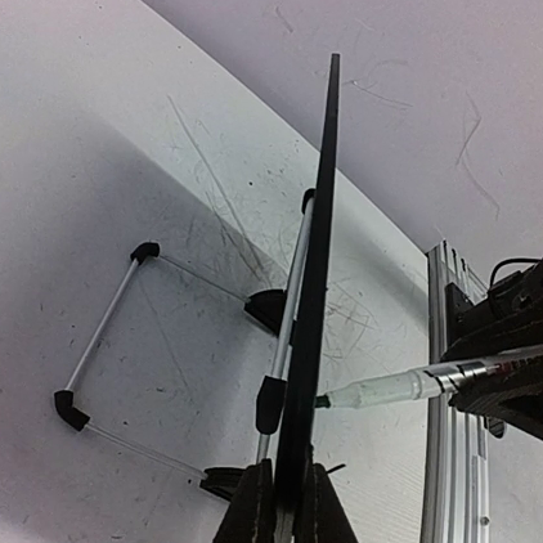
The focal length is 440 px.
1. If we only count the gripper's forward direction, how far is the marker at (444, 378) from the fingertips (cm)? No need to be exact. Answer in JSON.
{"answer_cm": 3}
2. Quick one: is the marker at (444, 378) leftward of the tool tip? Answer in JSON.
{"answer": false}
